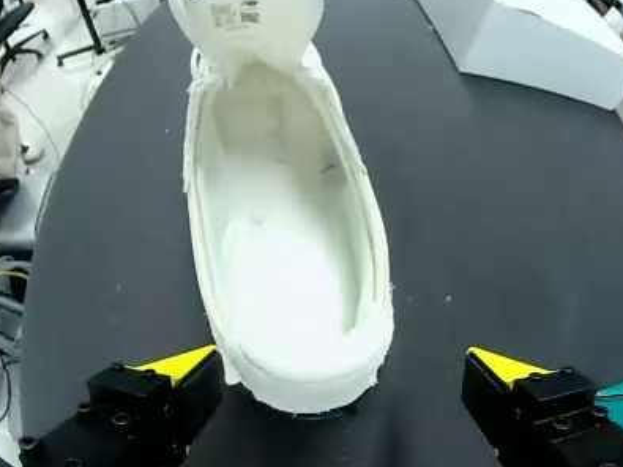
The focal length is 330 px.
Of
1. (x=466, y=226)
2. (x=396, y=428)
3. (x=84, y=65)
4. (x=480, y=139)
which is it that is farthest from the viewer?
(x=84, y=65)

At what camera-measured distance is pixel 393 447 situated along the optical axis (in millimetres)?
166

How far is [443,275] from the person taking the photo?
0.212 metres

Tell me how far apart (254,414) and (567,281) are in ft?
0.829

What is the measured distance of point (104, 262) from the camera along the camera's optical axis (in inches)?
8.21

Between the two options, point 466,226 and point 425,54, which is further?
point 425,54

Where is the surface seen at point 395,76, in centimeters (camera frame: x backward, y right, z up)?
(-29.6, 7.9, 15.5)

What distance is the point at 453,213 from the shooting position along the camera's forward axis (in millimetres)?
233

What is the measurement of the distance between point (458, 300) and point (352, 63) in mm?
241

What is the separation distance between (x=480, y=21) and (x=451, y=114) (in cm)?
10.8

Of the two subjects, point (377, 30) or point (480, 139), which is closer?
point (480, 139)

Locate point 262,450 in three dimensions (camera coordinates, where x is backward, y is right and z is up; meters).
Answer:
(-0.165, -0.032, -0.126)

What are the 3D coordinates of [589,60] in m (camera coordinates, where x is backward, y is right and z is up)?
(-0.251, 0.320, 0.209)

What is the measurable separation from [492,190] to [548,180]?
73 mm

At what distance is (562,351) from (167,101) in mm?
393

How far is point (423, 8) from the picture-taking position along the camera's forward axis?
370 millimetres

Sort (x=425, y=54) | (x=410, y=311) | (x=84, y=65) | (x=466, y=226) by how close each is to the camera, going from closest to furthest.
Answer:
1. (x=410, y=311)
2. (x=466, y=226)
3. (x=425, y=54)
4. (x=84, y=65)

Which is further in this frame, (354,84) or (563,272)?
(354,84)

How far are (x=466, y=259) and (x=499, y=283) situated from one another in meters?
0.031

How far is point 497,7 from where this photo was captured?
22.5 centimetres

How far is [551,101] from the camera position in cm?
30.6

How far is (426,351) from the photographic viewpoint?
19.1 cm

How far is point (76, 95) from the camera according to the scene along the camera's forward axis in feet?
4.412
